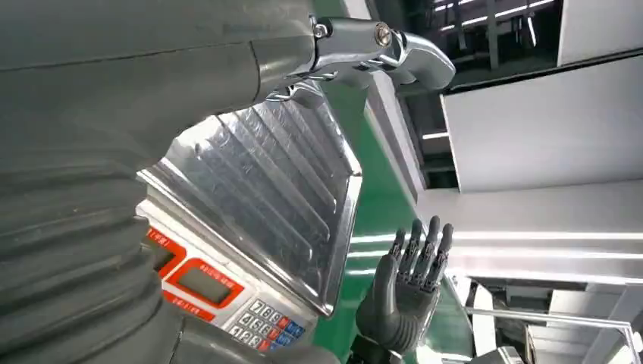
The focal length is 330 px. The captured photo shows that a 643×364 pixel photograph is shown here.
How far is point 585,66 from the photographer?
1.94m

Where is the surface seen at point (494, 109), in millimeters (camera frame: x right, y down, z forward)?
(1175, -520, 2276)

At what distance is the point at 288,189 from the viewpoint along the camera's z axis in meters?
0.32

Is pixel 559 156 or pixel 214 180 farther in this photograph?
pixel 559 156

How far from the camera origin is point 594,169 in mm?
2277

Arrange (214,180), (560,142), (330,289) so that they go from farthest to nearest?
1. (560,142)
2. (330,289)
3. (214,180)

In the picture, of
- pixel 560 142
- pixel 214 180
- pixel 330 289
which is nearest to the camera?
pixel 214 180

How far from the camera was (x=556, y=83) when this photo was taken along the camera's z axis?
6.694 ft

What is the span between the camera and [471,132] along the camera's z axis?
2434mm

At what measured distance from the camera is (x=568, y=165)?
7.615 feet

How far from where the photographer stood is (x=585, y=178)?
233.3 cm

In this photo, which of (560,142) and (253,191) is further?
(560,142)

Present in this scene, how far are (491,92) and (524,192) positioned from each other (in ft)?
2.91

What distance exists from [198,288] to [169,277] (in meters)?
0.03

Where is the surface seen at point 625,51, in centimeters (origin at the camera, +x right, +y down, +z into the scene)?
(170.2, -75.6, 183.8)

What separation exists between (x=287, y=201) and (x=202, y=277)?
11.0cm

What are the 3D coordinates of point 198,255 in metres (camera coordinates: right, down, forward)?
(-0.089, 0.050, 0.223)

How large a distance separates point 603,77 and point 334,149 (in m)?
2.34

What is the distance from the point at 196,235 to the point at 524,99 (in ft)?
8.14

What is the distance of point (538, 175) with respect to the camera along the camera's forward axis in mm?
2448

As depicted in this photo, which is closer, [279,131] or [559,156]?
[279,131]

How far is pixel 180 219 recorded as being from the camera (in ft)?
0.67

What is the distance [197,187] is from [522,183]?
9.276 ft
